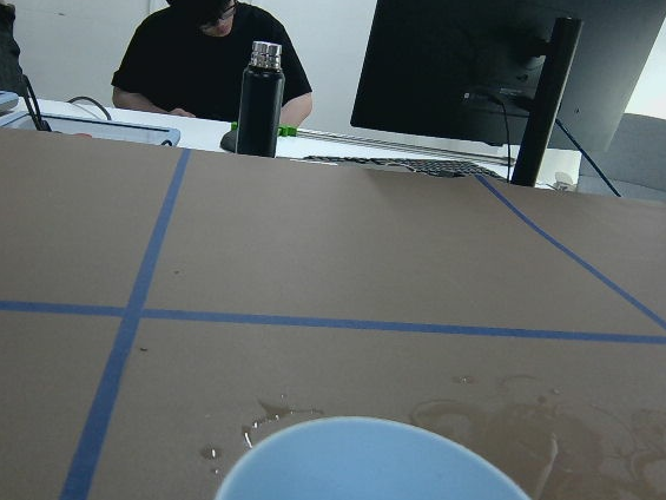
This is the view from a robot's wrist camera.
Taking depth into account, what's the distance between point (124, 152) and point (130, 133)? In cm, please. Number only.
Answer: 39.2
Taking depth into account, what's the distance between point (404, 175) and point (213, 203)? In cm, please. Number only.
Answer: 30.6
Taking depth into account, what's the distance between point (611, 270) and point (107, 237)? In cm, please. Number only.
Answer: 45.9
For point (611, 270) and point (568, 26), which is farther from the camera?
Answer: point (568, 26)
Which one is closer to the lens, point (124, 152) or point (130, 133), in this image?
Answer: point (124, 152)
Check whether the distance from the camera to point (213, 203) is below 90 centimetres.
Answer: yes
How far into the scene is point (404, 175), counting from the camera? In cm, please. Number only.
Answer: 73.6
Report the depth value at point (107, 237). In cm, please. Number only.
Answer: 42.0
